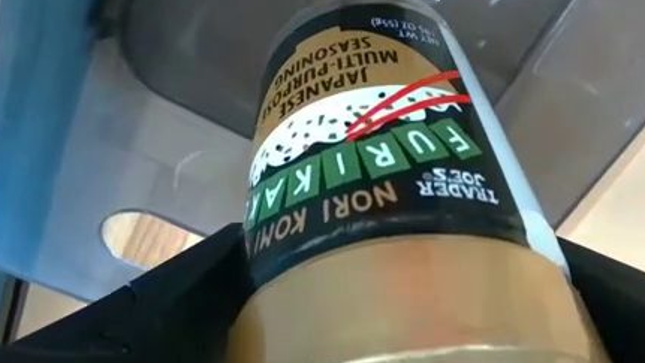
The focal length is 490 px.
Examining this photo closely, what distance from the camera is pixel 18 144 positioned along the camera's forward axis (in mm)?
165

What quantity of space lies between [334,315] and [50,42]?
133 millimetres

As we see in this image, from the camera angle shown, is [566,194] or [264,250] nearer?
[264,250]

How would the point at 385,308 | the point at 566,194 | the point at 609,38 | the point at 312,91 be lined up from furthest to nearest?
the point at 566,194 > the point at 609,38 > the point at 312,91 > the point at 385,308

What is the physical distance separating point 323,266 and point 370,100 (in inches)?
1.33

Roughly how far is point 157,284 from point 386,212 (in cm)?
3.7

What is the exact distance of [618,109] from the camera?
15.9 cm

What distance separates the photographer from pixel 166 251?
196mm

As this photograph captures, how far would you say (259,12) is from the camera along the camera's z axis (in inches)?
5.94

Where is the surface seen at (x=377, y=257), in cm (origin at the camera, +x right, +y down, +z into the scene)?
(0.8, 1.1, 6.7)

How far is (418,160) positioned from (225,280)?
0.135ft

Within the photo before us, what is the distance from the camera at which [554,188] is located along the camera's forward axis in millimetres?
174

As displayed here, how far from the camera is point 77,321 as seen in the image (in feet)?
0.216

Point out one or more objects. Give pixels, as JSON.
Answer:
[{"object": "glass seasoning jar", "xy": [385, 209]}]

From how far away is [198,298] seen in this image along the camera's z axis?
0.079m

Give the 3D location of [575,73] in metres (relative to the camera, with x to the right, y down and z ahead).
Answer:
(0.083, -0.035, 0.154)

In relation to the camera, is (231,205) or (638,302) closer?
(638,302)

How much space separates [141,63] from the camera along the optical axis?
161mm
